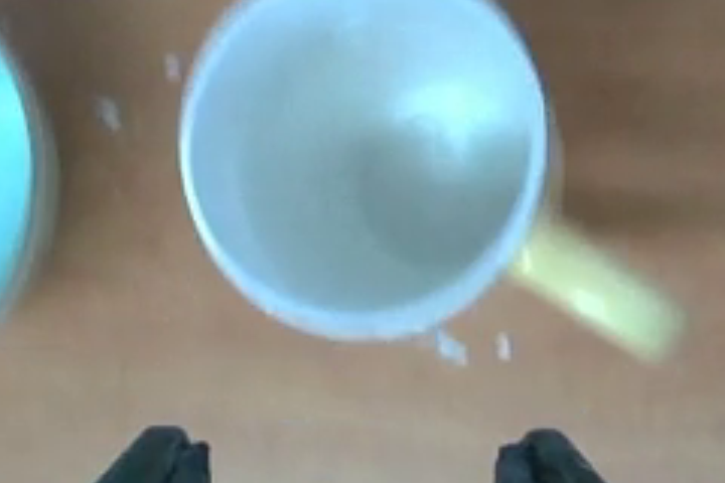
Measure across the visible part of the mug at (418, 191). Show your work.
Real size ≈ 7.4 cm
Opposite edges: (243, 290), (551, 116)
Size in the image = sqrt((551 - 243)^2 + (290 - 116)^2) = 354 px
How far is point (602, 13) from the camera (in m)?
0.343
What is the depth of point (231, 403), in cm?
35.3
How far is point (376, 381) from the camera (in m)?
0.342
